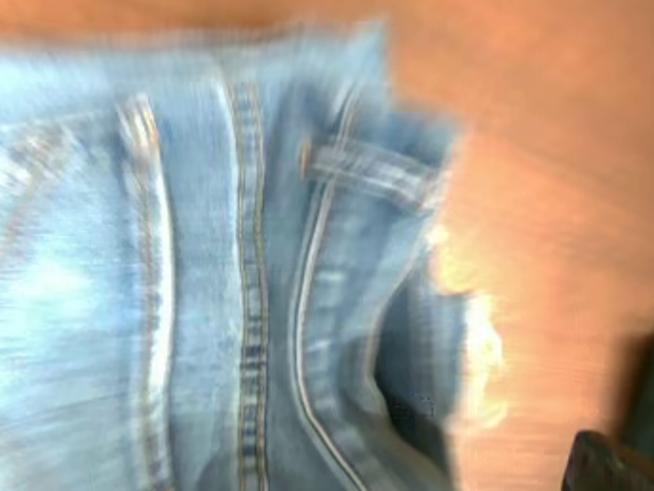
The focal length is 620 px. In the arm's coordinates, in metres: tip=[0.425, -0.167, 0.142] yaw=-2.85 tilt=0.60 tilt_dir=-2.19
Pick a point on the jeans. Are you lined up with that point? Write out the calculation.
Jeans: pixel (76, 244)
Spot straight below the gripper: (73, 292)
Error right in the image ≈ 0.001 m
Error up in the image ≈ 0.018 m
Image right, in the arm's axes = (cos(yaw), sin(yaw)) = (cos(-2.85), sin(-2.85)) = (-0.958, -0.287)
Image up, in the arm's axes = (-sin(yaw), cos(yaw)) = (0.287, -0.958)
Move = error right × image right + error up × image up = 0.001 × (-0.958, -0.287) + 0.018 × (0.287, -0.958) = (0.004, -0.018) m
Target = tip + move = (0.425, -0.167) + (0.004, -0.018) = (0.429, -0.185) m
Distance to move = √(0.004² + (-0.018)²) = 0.018 m
Lined up (within 0.02 m)? 0.018 < 0.02, so yes
